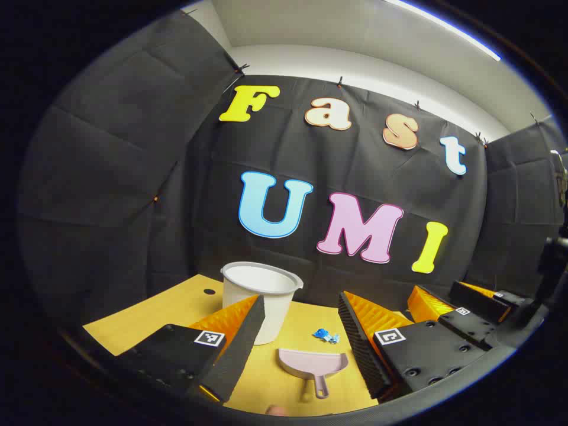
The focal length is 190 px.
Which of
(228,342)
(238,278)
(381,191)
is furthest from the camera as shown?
(381,191)

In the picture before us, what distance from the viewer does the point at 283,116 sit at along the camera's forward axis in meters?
0.938

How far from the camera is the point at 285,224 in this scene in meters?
0.878

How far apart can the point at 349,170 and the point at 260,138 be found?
19.70 inches

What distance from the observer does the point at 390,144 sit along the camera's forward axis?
2.733ft

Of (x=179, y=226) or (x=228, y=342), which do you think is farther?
(x=179, y=226)

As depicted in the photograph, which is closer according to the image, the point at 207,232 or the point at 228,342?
the point at 228,342

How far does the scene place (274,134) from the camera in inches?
36.66

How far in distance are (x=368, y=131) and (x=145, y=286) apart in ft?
4.950

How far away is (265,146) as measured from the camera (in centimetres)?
92.8

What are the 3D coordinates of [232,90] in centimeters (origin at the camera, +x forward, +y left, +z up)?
(100.7, 37.3, 95.3)

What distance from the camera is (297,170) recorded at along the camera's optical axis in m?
0.898

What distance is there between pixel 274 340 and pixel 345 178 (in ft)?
2.716

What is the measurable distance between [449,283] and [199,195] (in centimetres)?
154.7

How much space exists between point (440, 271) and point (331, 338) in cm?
74.6

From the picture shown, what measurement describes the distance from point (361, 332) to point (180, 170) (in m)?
1.106

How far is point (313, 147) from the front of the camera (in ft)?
2.918

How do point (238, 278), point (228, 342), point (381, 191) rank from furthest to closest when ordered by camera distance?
point (381, 191) → point (238, 278) → point (228, 342)

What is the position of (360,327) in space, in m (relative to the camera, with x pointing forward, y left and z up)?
(0.080, -0.041, -0.072)

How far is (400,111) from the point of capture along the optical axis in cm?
84.9

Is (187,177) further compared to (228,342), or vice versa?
(187,177)

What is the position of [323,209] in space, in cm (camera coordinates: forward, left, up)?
(86.4, -18.2, 1.7)

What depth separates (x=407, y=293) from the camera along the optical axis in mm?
754
